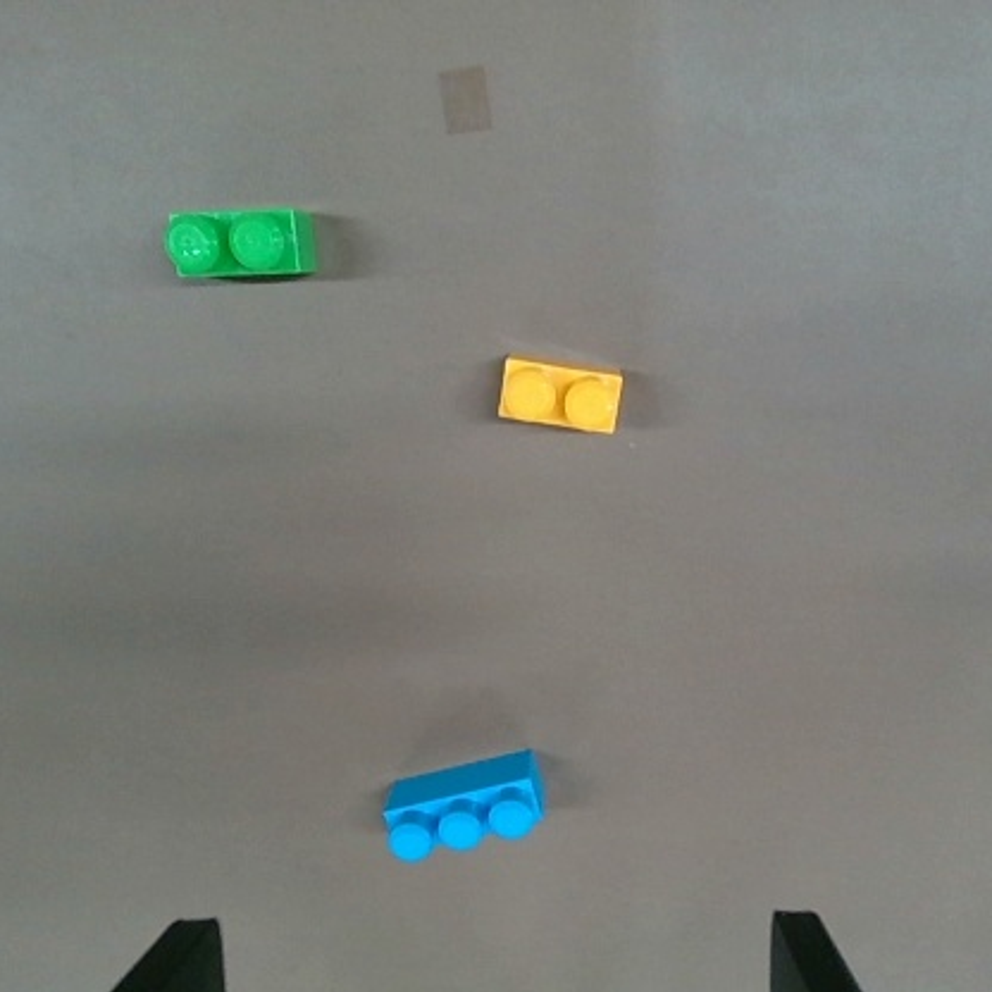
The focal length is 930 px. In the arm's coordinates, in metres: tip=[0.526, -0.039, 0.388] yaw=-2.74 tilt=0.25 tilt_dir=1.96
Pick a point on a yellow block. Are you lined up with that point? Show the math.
Yellow block: pixel (540, 392)
Going straight down, the gripper lands at: (543, 461)
Gap right in the image ≈ 0.000 m
Gap up in the image ≈ 0.047 m
Image right, in the arm's axes = (cos(yaw), sin(yaw)) = (cos(-2.74), sin(-2.74)) = (-0.920, -0.391)
Image up, in the arm's axes = (-sin(yaw), cos(yaw)) = (0.391, -0.920)
Move = gap right · image right + gap up · image up = 0.000 · (-0.920, -0.391) + 0.047 · (0.391, -0.920) = (0.018, -0.043) m
New position = tip + move = (0.526, -0.039) + (0.018, -0.043) = (0.544, -0.082) m
Distance to move = √(0.018² + (-0.043)²) = 0.047 m
Lined up (within 0.02 m)? 0.047 ≥ 0.02, so no
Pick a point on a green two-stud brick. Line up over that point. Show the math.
Green two-stud brick: pixel (263, 239)
Going straight down, the gripper lands at: (543, 461)
Gap right in the image ≈ -0.132 m
Gap up in the image ≈ 0.124 m
Image right, in the arm's axes = (cos(yaw), sin(yaw)) = (cos(-2.74), sin(-2.74)) = (-0.920, -0.391)
Image up, in the arm's axes = (-sin(yaw), cos(yaw)) = (0.391, -0.920)
Move = gap right · image right + gap up · image up = -0.132 · (-0.920, -0.391) + 0.124 · (0.391, -0.920) = (0.170, -0.062) m
New position = tip + move = (0.526, -0.039) + (0.170, -0.062) = (0.696, -0.101) m
Distance to move = √(0.170² + (-0.062)²) = 0.181 m
Lined up already (within 0.02 m)? 0.181 ≥ 0.02, so no
